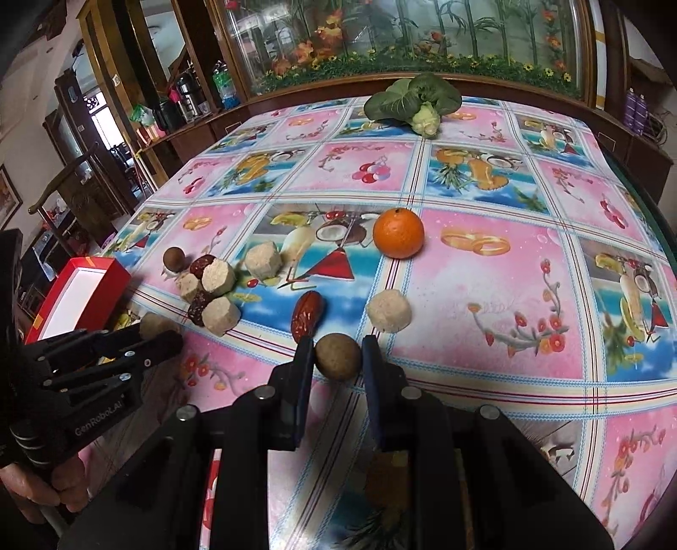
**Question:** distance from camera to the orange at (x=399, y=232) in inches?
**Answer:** 6.0 in.

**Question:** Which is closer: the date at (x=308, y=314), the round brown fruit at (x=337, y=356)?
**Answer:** The round brown fruit.

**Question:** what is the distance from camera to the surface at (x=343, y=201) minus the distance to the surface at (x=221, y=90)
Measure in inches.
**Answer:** -32.8 in.

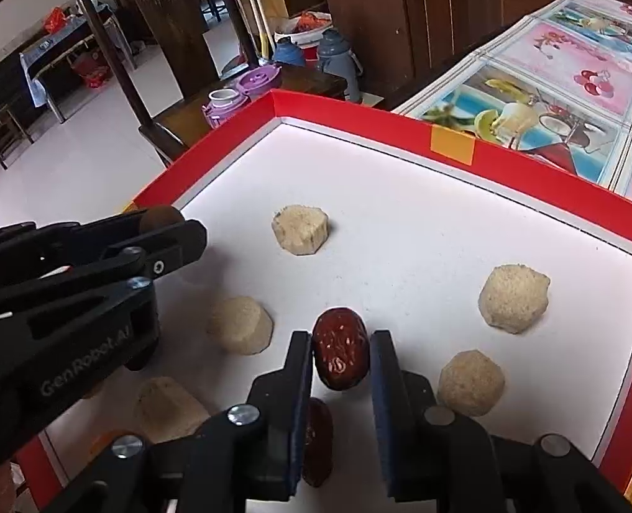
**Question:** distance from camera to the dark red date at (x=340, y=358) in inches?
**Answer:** 4.4 in.

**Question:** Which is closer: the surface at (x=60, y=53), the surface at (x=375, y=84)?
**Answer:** The surface at (x=375, y=84).

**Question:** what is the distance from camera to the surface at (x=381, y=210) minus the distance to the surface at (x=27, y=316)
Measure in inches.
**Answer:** 4.5 in.

